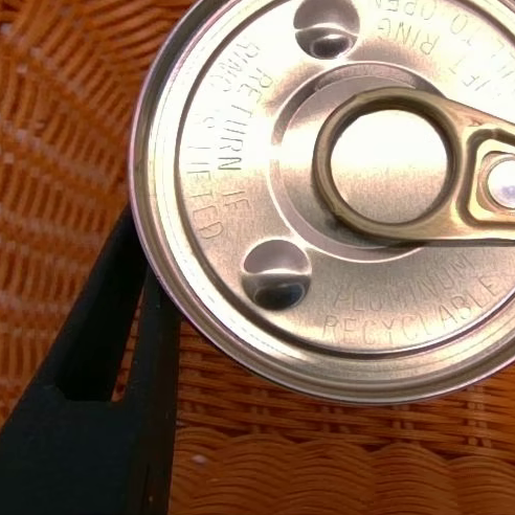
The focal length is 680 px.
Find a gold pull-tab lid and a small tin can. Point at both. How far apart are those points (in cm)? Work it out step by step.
Gold pull-tab lid: at (487, 174), depth: about 9.3 cm
Small tin can: at (376, 132), depth: about 9.4 cm
Gap in the image plane: about 1.6 cm
Depth gap = 9.4 - 9.3 = 0.1 cm
Distance = sqrt(gap in the image plane^2 + depth gap^2) = sqrt(1.6^2 + 0.1^2) = 1.6 cm
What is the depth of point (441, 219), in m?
0.09
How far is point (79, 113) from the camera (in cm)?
24.6
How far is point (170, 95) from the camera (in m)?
0.10
